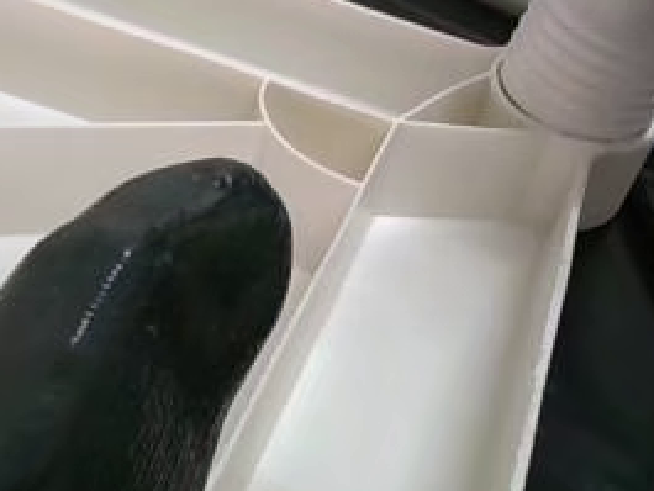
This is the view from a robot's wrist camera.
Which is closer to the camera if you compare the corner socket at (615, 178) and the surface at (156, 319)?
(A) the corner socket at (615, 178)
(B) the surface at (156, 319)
(B) the surface at (156, 319)
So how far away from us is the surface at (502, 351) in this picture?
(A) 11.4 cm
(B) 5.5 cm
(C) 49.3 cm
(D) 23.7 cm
(D) 23.7 cm
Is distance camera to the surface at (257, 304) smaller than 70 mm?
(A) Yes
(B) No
(B) No
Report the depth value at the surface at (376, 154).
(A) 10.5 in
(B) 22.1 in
(A) 10.5 in
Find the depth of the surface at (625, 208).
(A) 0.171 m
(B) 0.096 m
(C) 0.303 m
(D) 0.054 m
(C) 0.303 m
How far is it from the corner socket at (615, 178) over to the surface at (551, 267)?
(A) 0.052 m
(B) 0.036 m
(A) 0.052 m
